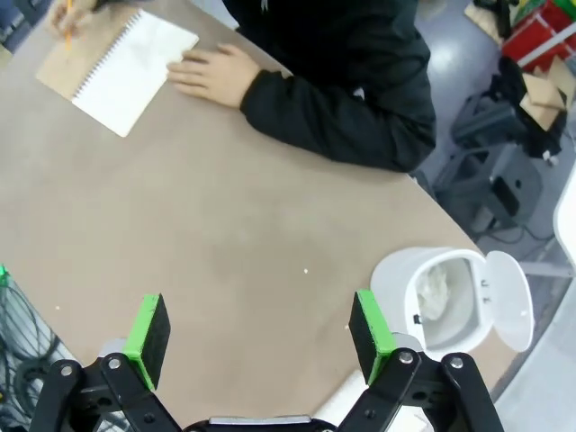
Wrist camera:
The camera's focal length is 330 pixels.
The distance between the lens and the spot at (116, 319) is 45.6 centimeters.
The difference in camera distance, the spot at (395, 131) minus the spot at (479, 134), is -84.8 centimeters.
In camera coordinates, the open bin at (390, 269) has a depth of 43.1 centimeters.
